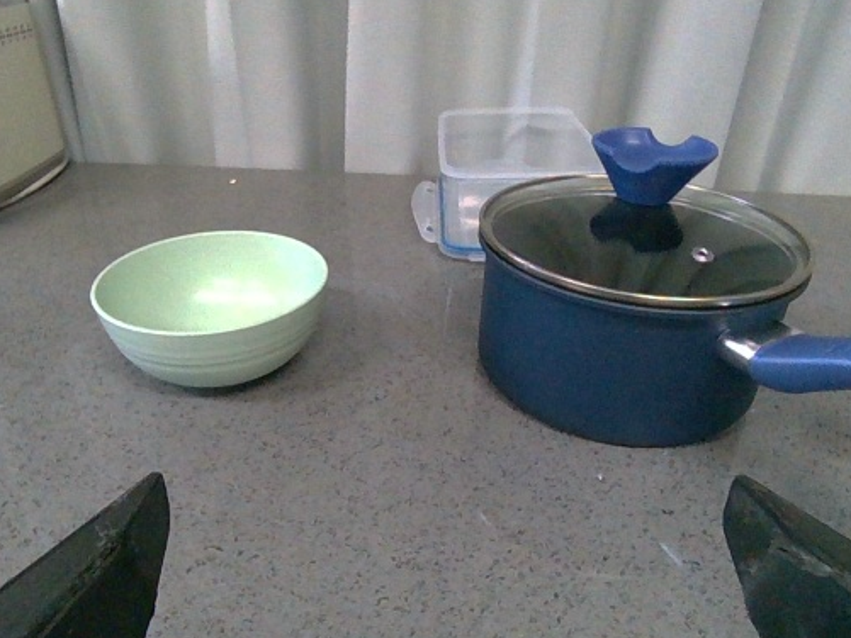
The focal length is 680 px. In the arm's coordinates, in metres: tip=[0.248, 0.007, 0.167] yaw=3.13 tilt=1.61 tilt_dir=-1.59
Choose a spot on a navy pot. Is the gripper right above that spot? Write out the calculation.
Navy pot: pixel (632, 324)
Where the gripper would land: below the picture
Gap right in the picture: about 0.105 m
Gap up in the picture: about 0.195 m
Picture right, in the arm's axes = (cos(yaw), sin(yaw)) = (cos(3.13), sin(3.13)) = (-1.000, 0.012)
Picture up, in the arm's axes = (-sin(yaw), cos(yaw)) = (-0.012, -1.000)
Move = gap right * picture right + gap up * picture up = 0.105 * (-1.000, 0.012) + 0.195 * (-0.012, -1.000) = (-0.107, -0.194) m
Target = tip + move = (0.248, 0.007) + (-0.107, -0.194) = (0.141, -0.187) m
Length of the move = sqrt((-0.107)^2 + (-0.194)^2) = 0.222 m
Lined up (within 0.02 m)? 0.222 >= 0.02, so no
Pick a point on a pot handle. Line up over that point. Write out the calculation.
Pot handle: pixel (836, 367)
Where the gripper would land: below the picture
Gap right in the picture: about 0.168 m
Gap up in the picture: about 0.147 m
Picture right, in the arm's axes = (cos(yaw), sin(yaw)) = (cos(3.13), sin(3.13)) = (-1.000, 0.012)
Picture up, in the arm's axes = (-sin(yaw), cos(yaw)) = (-0.012, -1.000)
Move = gap right * picture right + gap up * picture up = 0.168 * (-1.000, 0.012) + 0.147 * (-0.012, -1.000) = (-0.170, -0.145) m
Target = tip + move = (0.248, 0.007) + (-0.170, -0.145) = (0.078, -0.138) m
Length of the move = sqrt((-0.170)^2 + (-0.145)^2) = 0.223 m
Lined up already (within 0.02 m)? 0.223 >= 0.02, so no
